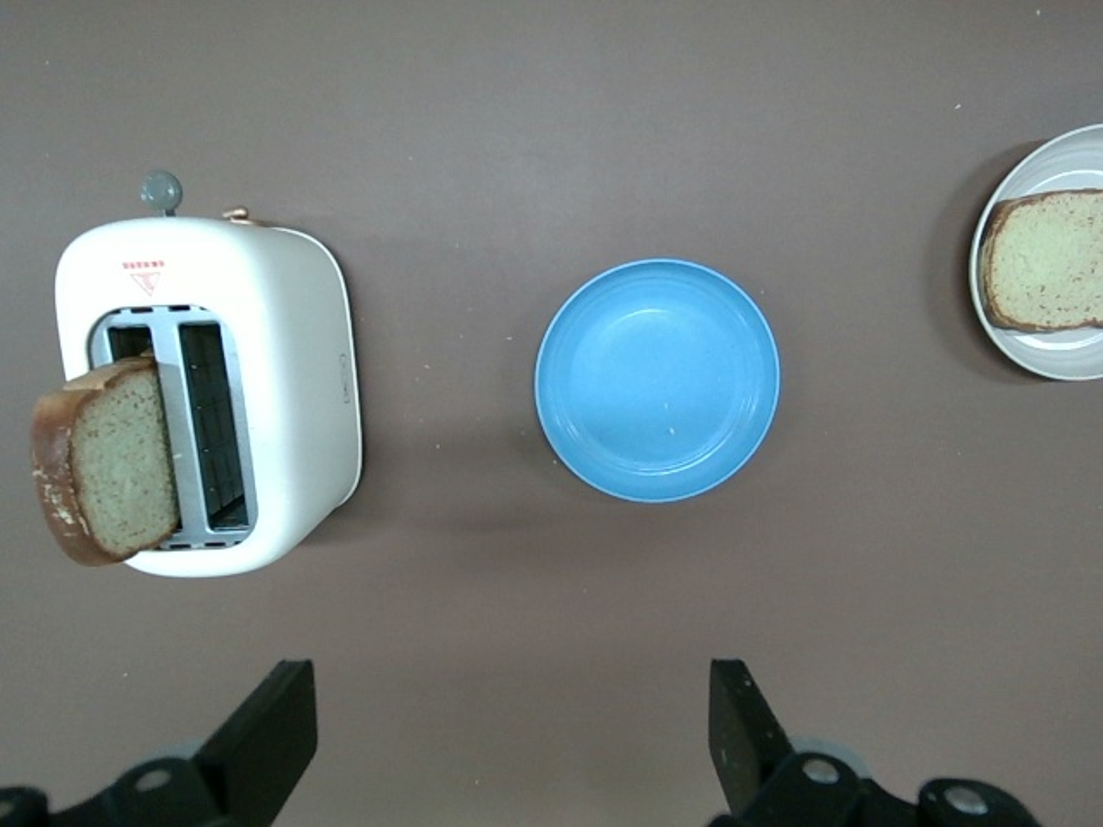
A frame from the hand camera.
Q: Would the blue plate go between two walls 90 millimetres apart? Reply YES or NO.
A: NO
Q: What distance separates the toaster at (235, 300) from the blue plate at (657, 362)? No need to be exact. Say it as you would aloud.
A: Three hundred eighteen millimetres
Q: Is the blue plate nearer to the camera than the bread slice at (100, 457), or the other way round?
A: The bread slice
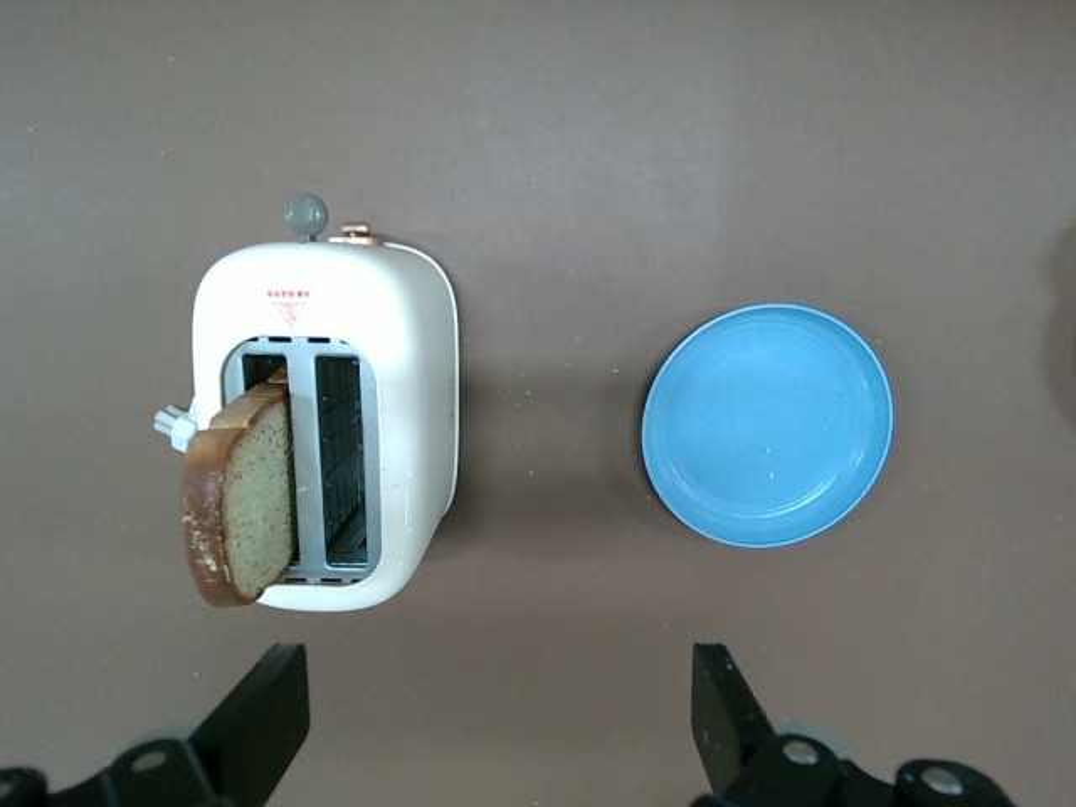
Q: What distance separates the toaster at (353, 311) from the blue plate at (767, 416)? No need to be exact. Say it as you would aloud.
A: Three hundred thirty-eight millimetres
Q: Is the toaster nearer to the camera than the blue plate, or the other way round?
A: The toaster
